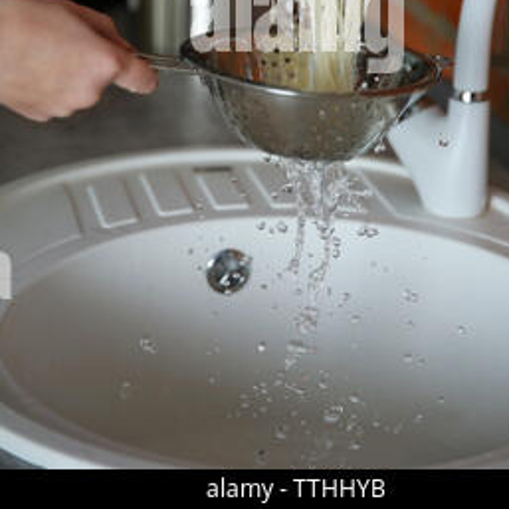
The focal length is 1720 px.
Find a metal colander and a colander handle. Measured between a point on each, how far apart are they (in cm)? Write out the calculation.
Metal colander: at (302, 107), depth ~ 127.0 cm
Colander handle: at (169, 64), depth ~ 130.6 cm
Difference across the image ~ 10.6 cm
Depth difference = 130.6 - 127.0 = 3.6 cm
Distance = sqrt(difference across the image**2 + depth difference**2) = sqrt(10.6**2 + 3.6**2) = 11.2 cm
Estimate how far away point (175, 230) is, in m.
1.419
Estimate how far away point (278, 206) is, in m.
1.468
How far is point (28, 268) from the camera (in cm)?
133.8
